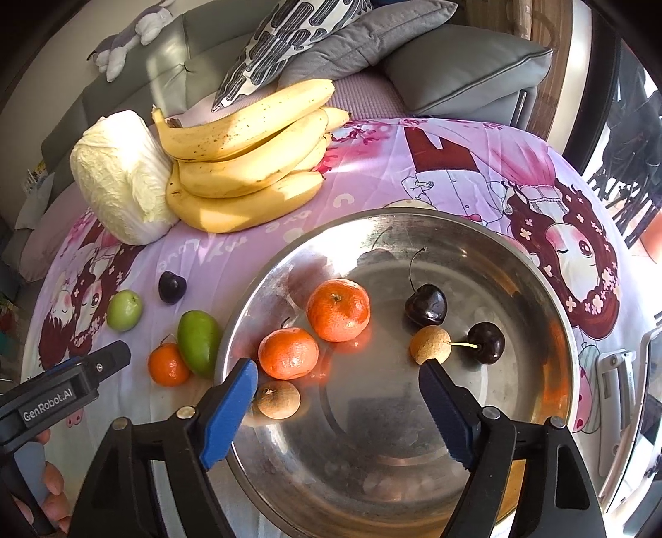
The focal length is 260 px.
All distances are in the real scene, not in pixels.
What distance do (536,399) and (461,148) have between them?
0.29 metres

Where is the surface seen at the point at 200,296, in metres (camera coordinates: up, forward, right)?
(-0.004, 0.206, -0.122)

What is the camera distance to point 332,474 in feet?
0.43

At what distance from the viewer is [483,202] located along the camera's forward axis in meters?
0.21

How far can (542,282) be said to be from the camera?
0.13 m

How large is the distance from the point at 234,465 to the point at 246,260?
0.544 ft

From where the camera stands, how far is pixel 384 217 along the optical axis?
0.18 meters

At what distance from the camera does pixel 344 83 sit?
15.24 inches

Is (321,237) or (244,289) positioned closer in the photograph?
(321,237)

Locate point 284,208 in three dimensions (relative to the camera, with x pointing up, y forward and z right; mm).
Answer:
(81, 233, -49)

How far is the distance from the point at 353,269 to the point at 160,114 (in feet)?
0.83

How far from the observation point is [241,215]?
0.23 meters

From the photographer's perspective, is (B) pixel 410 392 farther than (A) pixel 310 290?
No

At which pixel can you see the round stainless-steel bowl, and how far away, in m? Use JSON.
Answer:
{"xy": [413, 475], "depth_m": 0.123}

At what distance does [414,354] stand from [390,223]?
0.10m

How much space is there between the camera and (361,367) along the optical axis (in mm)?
163

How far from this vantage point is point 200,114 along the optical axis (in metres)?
0.48

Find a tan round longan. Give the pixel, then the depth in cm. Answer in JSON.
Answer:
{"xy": [278, 399], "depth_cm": 13.9}

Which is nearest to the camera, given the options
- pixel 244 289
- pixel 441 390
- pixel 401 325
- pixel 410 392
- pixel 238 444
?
pixel 441 390
